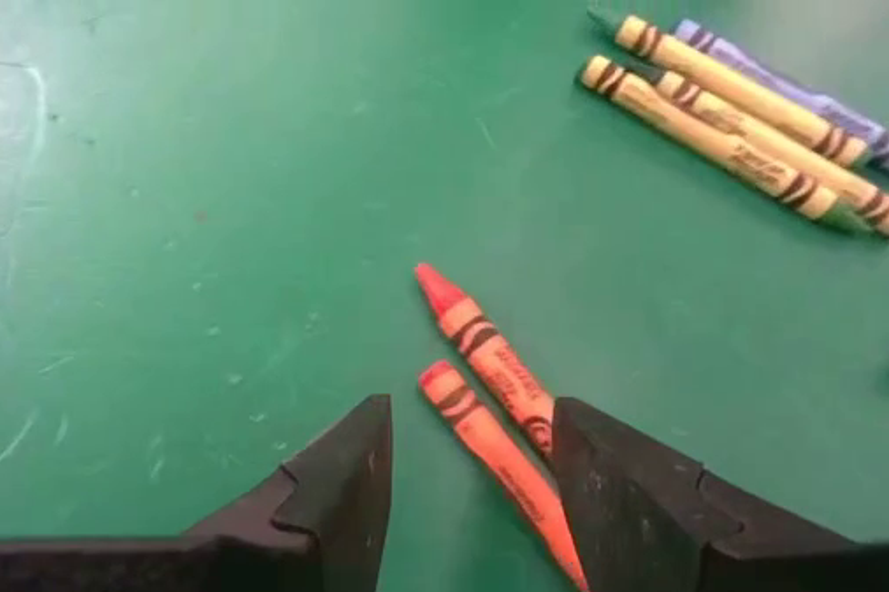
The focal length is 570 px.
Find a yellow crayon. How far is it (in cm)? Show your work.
Position in the image: (795, 187)
Opposite edges: (586, 65), (865, 231)
Apparent size = √((865 - 586)² + (231 - 65)²) = 325 px
True size ≈ 9.0 cm
Depth = focal length · true size / apparent size = 570 · 9.0 / 325 = 15.8 cm
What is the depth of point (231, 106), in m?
0.158
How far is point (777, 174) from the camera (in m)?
0.156
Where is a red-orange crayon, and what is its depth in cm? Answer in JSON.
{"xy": [466, 413], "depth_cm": 12.9}
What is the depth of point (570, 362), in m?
0.141
